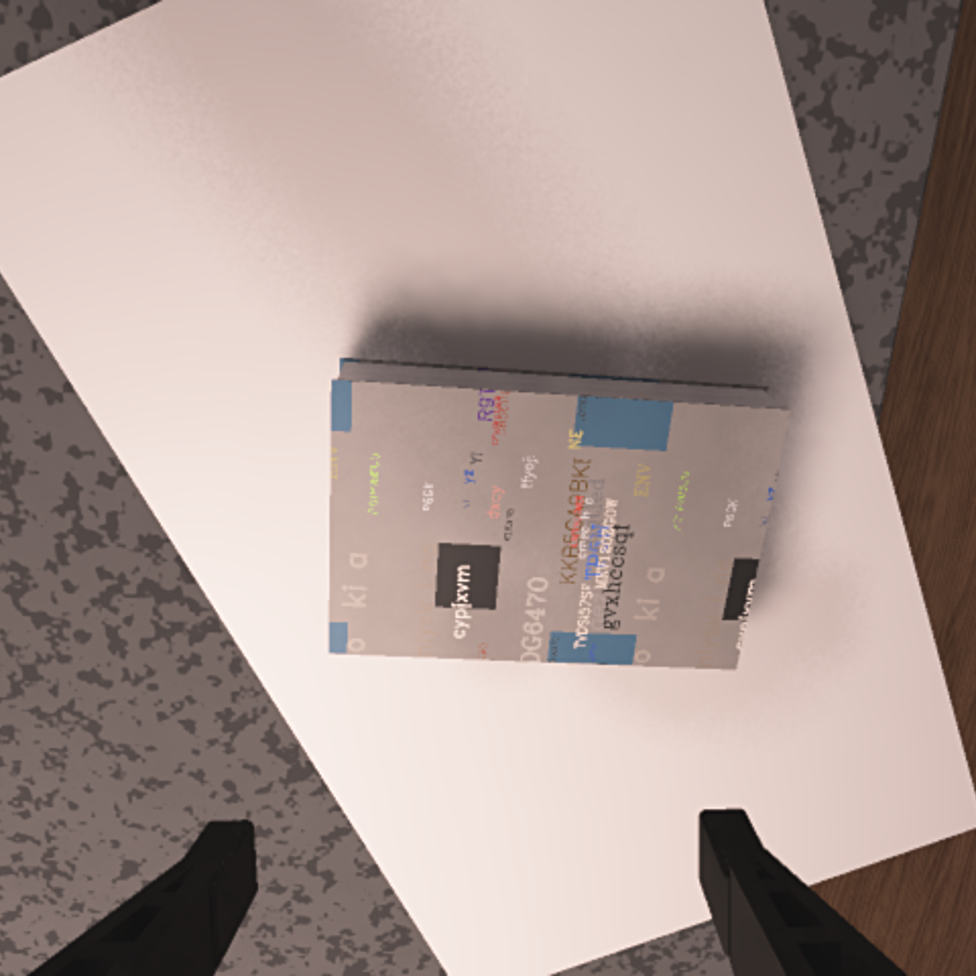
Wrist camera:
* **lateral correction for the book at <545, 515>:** Right 2 cm.
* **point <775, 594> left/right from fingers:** Right 14 cm.
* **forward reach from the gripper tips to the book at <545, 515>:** 27 cm.
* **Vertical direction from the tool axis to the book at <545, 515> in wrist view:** Up.
